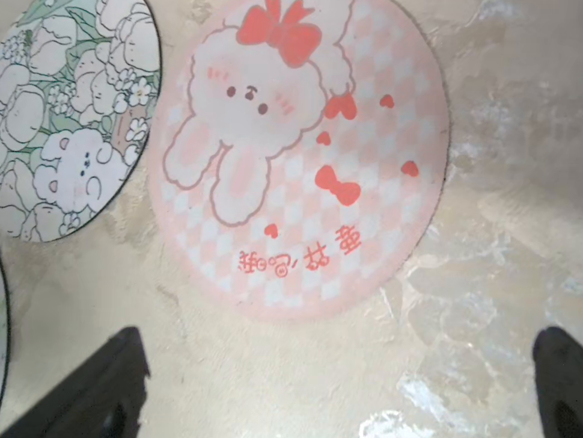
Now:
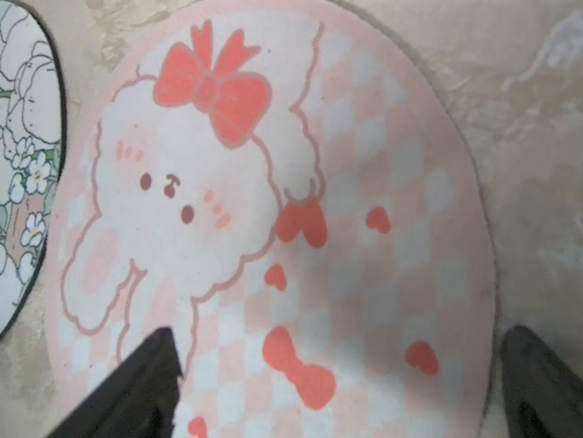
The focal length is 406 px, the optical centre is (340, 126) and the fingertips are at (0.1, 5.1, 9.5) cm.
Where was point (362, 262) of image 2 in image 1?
[377, 124]
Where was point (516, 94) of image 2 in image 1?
[462, 35]
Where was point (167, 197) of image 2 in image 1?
[247, 99]
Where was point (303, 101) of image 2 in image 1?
[342, 39]
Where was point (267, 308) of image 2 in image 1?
[318, 156]
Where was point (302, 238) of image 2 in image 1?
[341, 115]
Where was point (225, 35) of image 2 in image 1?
[289, 1]
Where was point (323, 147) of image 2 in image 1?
[354, 65]
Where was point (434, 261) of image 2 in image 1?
[418, 119]
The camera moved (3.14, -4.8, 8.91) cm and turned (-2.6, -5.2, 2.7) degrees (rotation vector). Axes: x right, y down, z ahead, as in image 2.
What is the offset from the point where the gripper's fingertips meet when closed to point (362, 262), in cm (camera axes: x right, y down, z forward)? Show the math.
Match in image 1: (377, 124)
Lens distortion: small
Corrected for the turn = (377, 124) rotated by (2.6, 5.2, -2.7) degrees = (414, 103)
Shift in y = 103 - 262 = -159 px
Pixels from centre = 103 - 126 = -23 px
Depth = (focal length * move down - pixels from centre * move ahead) / shift = (406 * (-4.8) - (-23) * 8.91) / (-159) = (-1948.8 - (-204.93)) / (-159) = -1743.87 / (-159) = 11.0 cm
Right of the camera ~ 0.6 cm
Down from the camera ~ 3.4 cm
Offset = (right, down, depth) - fingertips = (0.6, 3.4, 11.0) - (0.1, 5.1, 9.5) = (0.5, -1.7, 1.5) cm
Between the fingers? no
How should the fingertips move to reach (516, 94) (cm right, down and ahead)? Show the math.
Match in image 1: (462, 35)
Lens distortion: small, but non-square pixels can throw off triangulation
Depth ~ 10.8 cm
Right of the camera = (x - centre x) * depth / focal length = (516 - 340) * 10.8 / 406 = 4.7 cm
Down from the camera = (y - centre y) * depth / focal length = (94 - 126) * 10.8 / 406 = -0.9 cm
Offset = (right, down, depth) - fingertips = (4.7, -0.9, 10.8) - (0.1, 5.1, 9.5) = (4.6, -6.0, 1.3) cm
Between the fingers? no
